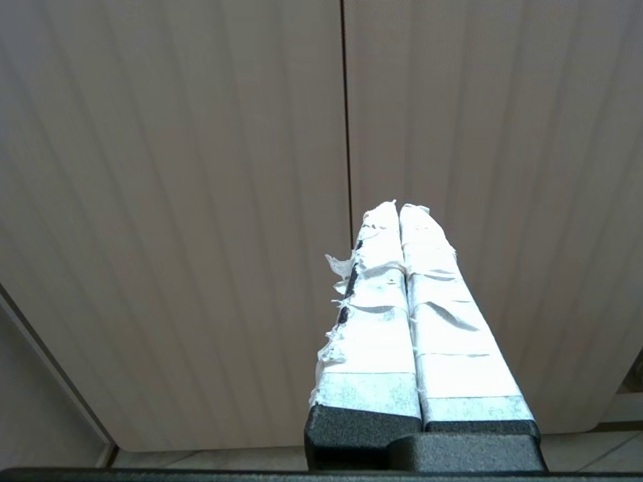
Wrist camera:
**camera to point column 143, row 304 distance pls**
Its depth is about 56.3 cm.

**Point column 248, row 359 or point column 138, row 264: which one is farther away from the camera?**
point column 248, row 359

**Where along the depth axis is point column 96, row 35, counting from the camera?**
Around 37.1 cm.

**Identify the one closer to the camera: point column 382, row 112 or point column 23, row 193.**
point column 382, row 112

**Determine the distance from point column 138, row 264 to point column 370, row 102.**
It comes to 32.1 cm.

**What distance separates point column 370, row 102 from the camera?**
39.2 cm.

